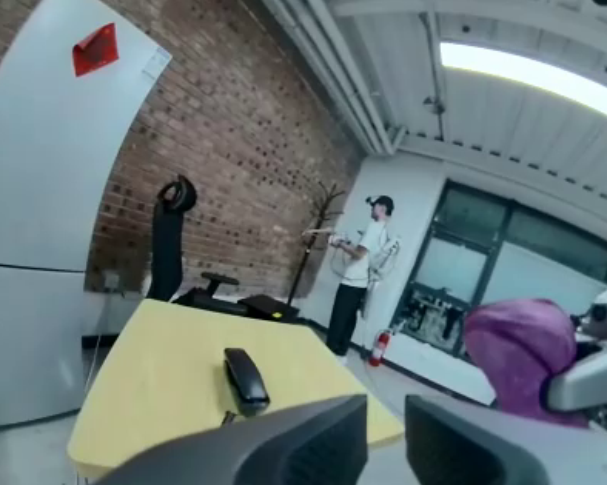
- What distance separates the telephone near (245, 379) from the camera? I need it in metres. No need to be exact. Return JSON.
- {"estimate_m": 0.37}
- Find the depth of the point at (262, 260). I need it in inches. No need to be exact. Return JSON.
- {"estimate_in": 93}
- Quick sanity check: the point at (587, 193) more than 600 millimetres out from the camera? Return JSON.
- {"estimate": true}
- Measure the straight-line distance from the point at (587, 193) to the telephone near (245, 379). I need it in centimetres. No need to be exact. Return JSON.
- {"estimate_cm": 346}
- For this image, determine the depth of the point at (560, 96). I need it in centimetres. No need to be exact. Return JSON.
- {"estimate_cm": 96}
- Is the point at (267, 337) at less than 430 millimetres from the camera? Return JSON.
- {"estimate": false}
